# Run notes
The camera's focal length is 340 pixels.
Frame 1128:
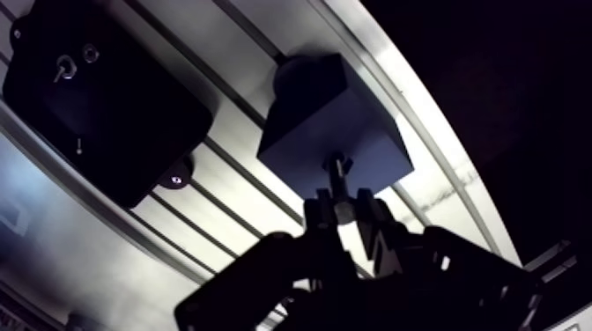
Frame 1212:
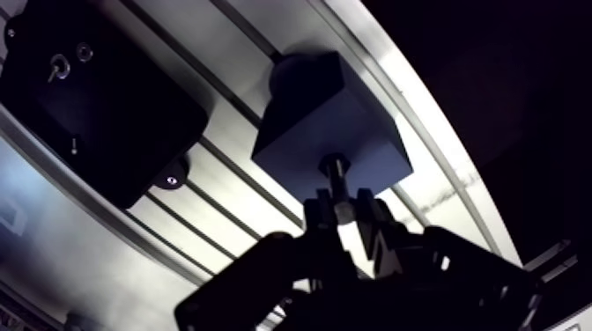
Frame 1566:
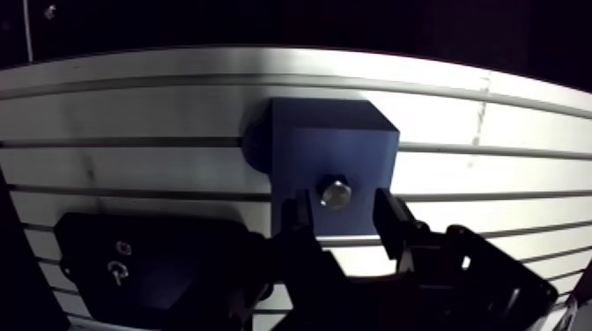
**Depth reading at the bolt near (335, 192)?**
Approximately 19.2 centimeters.

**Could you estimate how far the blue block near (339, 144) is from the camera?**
19.0 centimeters from the camera.

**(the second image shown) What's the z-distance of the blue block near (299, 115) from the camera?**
Around 19.6 centimeters.

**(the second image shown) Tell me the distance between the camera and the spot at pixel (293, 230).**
It's 34.6 centimeters away.

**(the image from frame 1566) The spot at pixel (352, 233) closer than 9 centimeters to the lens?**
no

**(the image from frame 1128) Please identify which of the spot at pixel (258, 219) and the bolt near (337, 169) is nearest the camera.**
The bolt near (337, 169) is closer.

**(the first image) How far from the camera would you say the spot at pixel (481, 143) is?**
It's 123.9 centimeters away.

